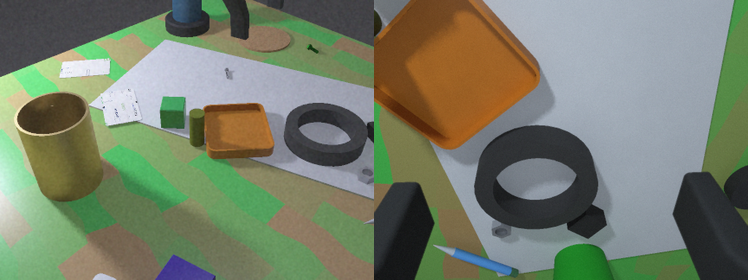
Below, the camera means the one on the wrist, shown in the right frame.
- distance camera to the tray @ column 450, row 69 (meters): 0.22
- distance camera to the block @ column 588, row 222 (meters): 0.31
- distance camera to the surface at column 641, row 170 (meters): 0.30
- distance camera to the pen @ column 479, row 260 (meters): 0.36
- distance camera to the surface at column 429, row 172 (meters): 0.29
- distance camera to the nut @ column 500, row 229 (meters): 0.34
